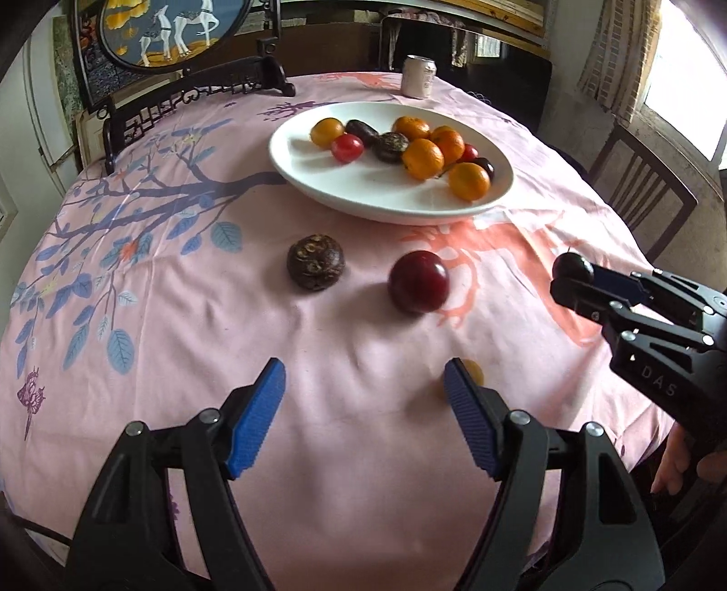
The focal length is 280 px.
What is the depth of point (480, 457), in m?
0.071
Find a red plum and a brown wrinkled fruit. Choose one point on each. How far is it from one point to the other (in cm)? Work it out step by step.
Red plum: at (418, 282), depth ~ 16.0 cm
Brown wrinkled fruit: at (315, 261), depth ~ 17.4 cm
Difference across the image ~ 6.4 cm
Depth difference = 17.4 - 16.0 = 1.4 cm
Total distance = sqrt(difference across the image**2 + depth difference**2) = sqrt(6.4**2 + 1.4**2) = 6.6 cm
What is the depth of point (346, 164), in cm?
26.6
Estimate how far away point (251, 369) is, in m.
0.150
